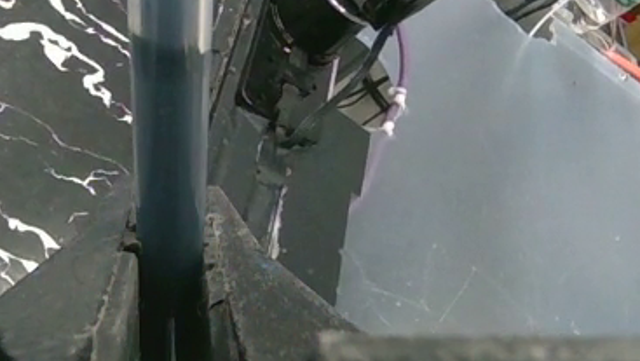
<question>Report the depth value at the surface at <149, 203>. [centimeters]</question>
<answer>Depth: 9.8 centimeters.</answer>
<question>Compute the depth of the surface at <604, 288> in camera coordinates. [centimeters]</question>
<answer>It's 72.2 centimeters away.</answer>
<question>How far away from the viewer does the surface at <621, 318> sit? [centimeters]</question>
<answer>It's 71.9 centimeters away.</answer>
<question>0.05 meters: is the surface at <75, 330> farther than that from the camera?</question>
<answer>Yes.</answer>
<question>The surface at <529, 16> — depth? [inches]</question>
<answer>It's roughly 33.8 inches from the lens.</answer>
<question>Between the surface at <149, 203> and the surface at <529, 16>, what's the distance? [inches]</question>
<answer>About 32.2 inches, straight-line.</answer>
